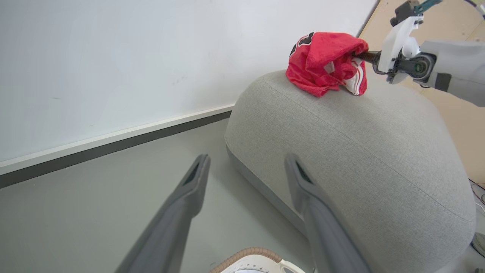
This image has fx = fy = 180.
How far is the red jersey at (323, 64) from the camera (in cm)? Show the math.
Actual size ~ 16.9 cm
Opposite edges: (288, 63), (365, 66)
Size in pixels = sqrt((365 - 288)**2 + (66 - 63)**2) = 77 px
Depth = focal length * actual size / size in pixels = 180 * 16.9 / 77 = 39.5 cm
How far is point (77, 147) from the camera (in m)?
0.442
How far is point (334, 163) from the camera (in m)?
0.357
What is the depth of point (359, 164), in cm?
33.7
